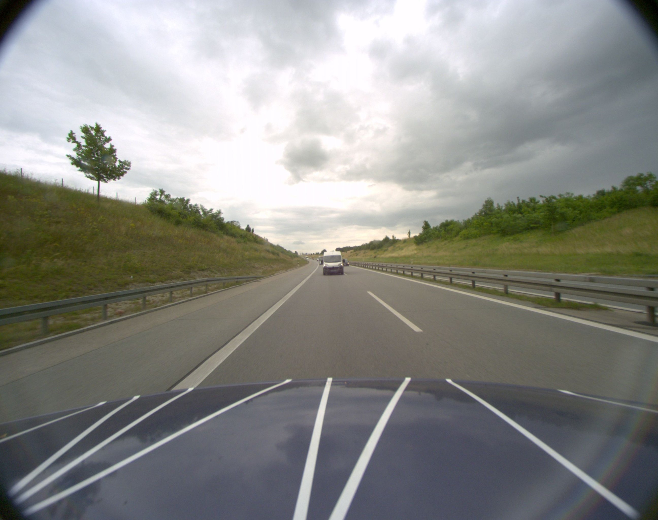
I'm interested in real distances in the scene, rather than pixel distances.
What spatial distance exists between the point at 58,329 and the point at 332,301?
24.7 feet

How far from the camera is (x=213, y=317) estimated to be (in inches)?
286

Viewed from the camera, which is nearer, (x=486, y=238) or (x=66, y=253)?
(x=66, y=253)

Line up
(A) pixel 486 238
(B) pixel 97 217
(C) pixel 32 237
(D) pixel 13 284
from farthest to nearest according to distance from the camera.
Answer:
(A) pixel 486 238 → (B) pixel 97 217 → (C) pixel 32 237 → (D) pixel 13 284

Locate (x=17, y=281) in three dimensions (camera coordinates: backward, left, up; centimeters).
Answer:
(-752, 1018, -63)

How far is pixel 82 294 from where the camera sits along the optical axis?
8611mm

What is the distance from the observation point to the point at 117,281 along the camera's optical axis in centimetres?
1043

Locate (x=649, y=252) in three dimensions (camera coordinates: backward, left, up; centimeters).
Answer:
(-1832, -2528, 84)

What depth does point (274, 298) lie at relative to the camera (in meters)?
10.3

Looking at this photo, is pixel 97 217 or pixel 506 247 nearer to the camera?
pixel 97 217

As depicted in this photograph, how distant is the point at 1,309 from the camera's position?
628 cm

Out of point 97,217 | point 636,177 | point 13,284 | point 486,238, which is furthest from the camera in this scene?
point 486,238

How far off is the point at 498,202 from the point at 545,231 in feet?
69.6

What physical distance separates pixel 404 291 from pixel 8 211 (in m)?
18.7

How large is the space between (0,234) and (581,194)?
5933 cm

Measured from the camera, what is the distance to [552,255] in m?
25.4

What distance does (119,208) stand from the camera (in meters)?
20.3

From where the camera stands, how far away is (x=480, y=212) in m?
57.0

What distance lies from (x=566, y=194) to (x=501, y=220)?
960 cm

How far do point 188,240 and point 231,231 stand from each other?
18759 millimetres

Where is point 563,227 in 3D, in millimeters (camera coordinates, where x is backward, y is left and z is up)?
(-30428, -30737, 4614)

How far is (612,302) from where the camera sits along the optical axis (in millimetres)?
5343

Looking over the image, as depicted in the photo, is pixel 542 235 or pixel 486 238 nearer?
pixel 542 235
